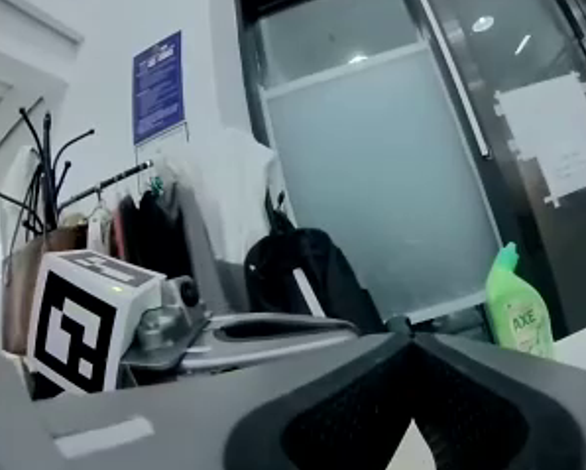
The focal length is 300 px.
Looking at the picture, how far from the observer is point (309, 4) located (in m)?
1.430

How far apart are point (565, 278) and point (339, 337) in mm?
1360

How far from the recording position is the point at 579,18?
0.750 metres

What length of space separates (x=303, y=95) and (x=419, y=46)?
2.068 ft

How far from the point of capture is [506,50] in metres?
0.976

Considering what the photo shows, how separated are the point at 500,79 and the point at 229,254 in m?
1.325

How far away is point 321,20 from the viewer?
140.2 cm

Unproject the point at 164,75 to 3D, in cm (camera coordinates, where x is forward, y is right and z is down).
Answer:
(126.7, -61.2, -66.4)

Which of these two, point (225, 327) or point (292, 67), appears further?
point (292, 67)

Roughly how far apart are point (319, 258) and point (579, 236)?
1146 mm

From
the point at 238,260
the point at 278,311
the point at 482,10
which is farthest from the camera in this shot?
the point at 482,10

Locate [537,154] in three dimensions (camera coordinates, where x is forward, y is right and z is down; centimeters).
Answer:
(95.0, 102.8, -33.1)

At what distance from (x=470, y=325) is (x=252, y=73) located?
5.792ft

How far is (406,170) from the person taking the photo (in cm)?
123.0

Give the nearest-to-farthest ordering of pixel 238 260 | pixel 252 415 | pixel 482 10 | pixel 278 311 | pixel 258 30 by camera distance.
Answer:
pixel 252 415
pixel 278 311
pixel 238 260
pixel 482 10
pixel 258 30

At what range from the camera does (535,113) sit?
0.938m

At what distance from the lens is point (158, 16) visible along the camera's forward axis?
4.313ft

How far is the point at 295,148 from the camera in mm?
1428

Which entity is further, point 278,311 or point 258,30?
point 258,30

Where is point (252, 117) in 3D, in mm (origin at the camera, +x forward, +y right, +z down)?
(1412, -213, -547)

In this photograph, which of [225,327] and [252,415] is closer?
[252,415]

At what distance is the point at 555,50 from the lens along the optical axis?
87.1 cm

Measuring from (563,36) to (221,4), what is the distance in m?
1.764
